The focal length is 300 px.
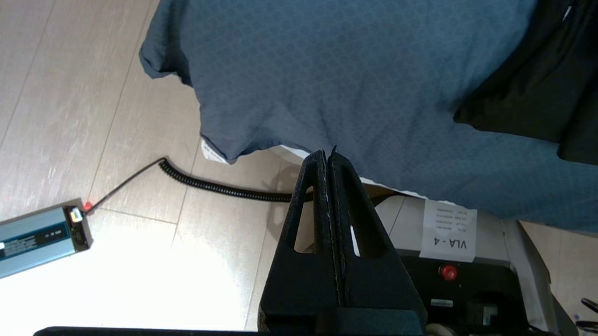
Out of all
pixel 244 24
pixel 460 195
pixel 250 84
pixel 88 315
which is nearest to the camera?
pixel 244 24

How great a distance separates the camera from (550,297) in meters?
0.556

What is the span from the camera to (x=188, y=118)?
2.296 feet

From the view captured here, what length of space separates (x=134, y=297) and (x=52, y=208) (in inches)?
10.32

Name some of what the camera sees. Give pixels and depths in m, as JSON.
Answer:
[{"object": "floor", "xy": [94, 116], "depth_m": 0.660}]

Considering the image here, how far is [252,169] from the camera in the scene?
0.734m

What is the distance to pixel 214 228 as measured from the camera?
712 mm

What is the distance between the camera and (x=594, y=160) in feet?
0.736

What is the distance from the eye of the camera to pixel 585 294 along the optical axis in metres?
0.812

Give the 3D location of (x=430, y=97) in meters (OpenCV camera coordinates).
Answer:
(0.099, -0.058, 0.225)

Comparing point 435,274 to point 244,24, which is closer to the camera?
point 244,24

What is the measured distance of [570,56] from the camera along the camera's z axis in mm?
199

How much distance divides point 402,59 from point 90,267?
0.759m

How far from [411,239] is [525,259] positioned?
0.751 feet

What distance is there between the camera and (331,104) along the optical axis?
0.745 feet

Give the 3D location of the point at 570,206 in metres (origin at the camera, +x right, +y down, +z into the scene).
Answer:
(0.308, 0.035, 0.339)

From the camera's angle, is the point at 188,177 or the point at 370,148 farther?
the point at 188,177

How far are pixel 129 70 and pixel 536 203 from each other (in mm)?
727
